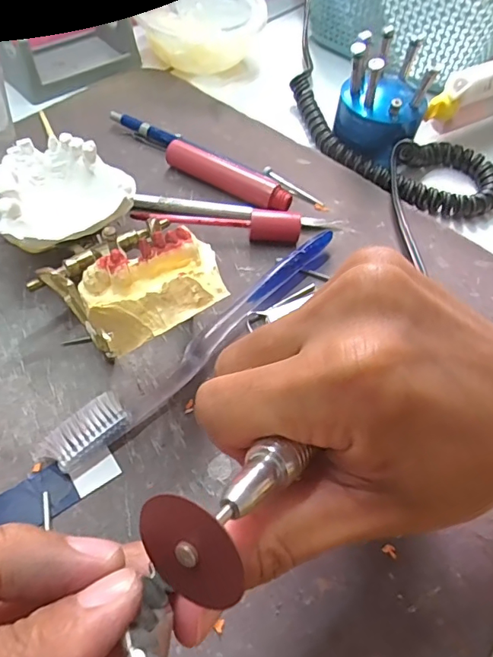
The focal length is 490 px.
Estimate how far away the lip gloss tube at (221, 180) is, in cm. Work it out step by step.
Edge pixels: (165, 149), (290, 205)
Actual size across the view ~ 8.8 cm
Size in pixels = sqrt((290 - 165)**2 + (205 - 149)**2) = 137 px
Depth = focal length * actual size / size in pixels = 490 * 8.8 / 137 = 31.5 cm
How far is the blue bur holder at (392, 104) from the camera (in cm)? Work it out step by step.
Edge pixels: (418, 36), (374, 162)
Actual size across the view ~ 8.9 cm
Size in pixels = sqrt((418 - 374)**2 + (162 - 36)**2) = 133 px
Depth = focal length * actual size / size in pixels = 490 * 8.9 / 133 = 32.8 cm
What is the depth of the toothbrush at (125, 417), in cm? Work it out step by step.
Edge pixels: (36, 460), (332, 240)
Actual size across the view ~ 18.5 cm
Size in pixels = sqrt((332 - 36)**2 + (460 - 240)**2) = 369 px
Depth = focal length * actual size / size in pixels = 490 * 18.5 / 369 = 24.6 cm
